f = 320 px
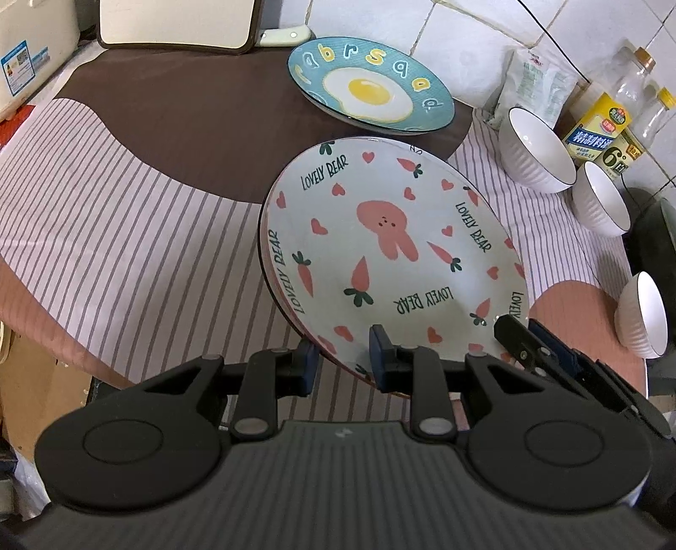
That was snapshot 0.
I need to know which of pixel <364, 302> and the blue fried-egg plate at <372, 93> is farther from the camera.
the blue fried-egg plate at <372, 93>
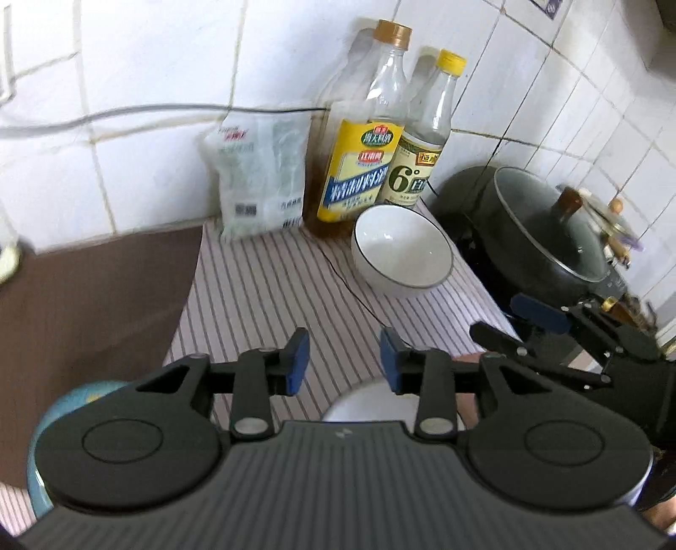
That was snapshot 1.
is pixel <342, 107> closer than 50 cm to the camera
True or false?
true
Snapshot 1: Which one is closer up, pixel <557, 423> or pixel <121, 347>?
pixel <557, 423>
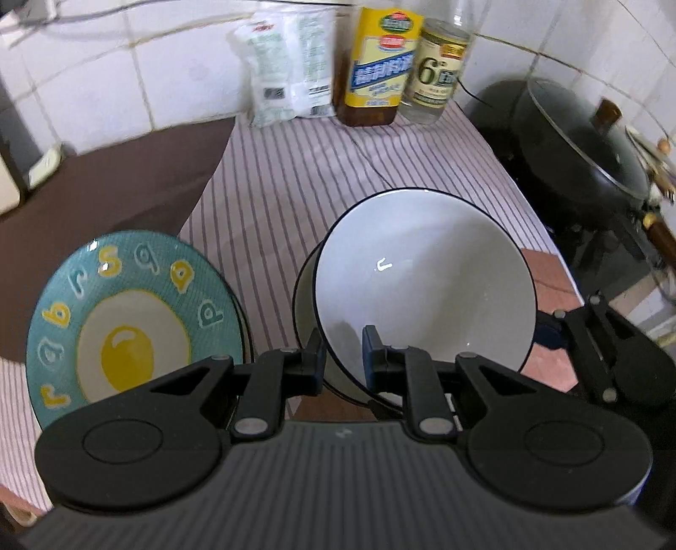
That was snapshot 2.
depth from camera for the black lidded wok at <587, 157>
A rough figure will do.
28 cm
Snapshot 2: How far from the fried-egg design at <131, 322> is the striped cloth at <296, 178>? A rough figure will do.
21 cm
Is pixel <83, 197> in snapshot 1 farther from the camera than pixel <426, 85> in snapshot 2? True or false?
false
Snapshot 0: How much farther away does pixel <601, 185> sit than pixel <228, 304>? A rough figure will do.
16 cm
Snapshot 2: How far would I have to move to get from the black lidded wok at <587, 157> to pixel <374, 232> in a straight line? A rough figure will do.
32 cm
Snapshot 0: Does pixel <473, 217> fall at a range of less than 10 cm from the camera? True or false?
false
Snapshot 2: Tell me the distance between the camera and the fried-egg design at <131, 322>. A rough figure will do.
21 cm
